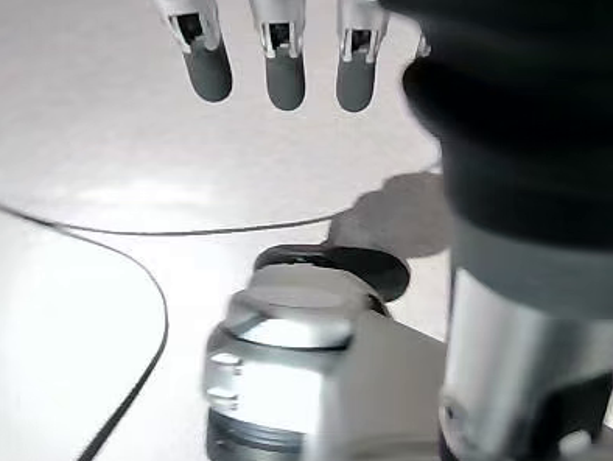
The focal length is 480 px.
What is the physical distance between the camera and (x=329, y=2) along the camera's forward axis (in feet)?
1.96

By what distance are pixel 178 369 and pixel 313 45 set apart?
441 mm

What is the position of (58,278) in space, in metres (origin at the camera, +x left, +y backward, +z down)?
(0.311, -0.605, 0.059)

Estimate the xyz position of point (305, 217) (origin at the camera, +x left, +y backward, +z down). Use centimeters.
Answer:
(0.1, -59.8, -1.8)

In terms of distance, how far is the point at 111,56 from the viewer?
0.59 meters

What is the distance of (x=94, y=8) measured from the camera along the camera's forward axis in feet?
1.93

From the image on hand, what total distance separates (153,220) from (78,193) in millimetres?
98

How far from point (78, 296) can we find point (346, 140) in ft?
1.28

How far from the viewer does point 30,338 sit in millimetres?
608

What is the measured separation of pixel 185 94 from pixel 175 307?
0.875ft

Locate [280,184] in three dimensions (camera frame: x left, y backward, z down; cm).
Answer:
(3.2, -59.8, -5.9)

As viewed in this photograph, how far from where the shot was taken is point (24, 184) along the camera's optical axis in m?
0.60

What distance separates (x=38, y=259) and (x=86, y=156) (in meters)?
0.14

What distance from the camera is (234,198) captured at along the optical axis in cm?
59.9

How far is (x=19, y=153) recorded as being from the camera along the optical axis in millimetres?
604

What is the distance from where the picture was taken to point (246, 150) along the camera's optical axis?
1.960ft

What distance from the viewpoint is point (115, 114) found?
0.60m

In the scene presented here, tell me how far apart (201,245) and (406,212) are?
264mm
